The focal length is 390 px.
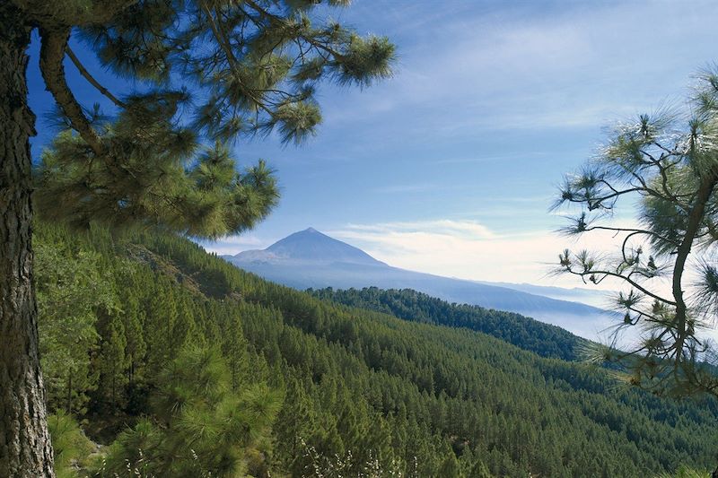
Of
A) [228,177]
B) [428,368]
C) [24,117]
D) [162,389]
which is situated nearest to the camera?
[24,117]

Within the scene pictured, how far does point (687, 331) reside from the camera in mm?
3109

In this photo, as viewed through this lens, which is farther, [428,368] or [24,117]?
[428,368]

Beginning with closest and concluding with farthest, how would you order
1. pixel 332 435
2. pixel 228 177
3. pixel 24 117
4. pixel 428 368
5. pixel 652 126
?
pixel 24 117 < pixel 652 126 < pixel 228 177 < pixel 332 435 < pixel 428 368

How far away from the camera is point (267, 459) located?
812 inches

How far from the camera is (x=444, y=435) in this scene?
5525cm

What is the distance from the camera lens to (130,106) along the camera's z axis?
3500 millimetres

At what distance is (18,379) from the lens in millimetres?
2252

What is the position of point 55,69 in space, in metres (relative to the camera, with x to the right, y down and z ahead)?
(-2.18, -1.22, 2.82)

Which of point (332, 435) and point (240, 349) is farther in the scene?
point (240, 349)

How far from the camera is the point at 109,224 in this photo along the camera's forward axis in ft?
13.4

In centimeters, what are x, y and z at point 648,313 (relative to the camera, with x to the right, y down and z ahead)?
(255, 66, 345)

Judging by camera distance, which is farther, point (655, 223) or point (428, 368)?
point (428, 368)

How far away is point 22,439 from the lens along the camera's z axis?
7.39 ft

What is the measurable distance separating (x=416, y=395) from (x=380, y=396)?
7.20 meters

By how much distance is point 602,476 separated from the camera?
54.9 m

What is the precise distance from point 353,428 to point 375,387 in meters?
28.0

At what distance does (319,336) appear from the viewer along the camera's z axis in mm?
77125

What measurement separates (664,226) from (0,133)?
493 cm

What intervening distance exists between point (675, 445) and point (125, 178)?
10220 cm

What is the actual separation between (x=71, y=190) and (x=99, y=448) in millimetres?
13724

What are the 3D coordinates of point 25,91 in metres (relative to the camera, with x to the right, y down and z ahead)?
(-2.08, -0.92, 2.44)

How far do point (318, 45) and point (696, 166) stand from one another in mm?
3371
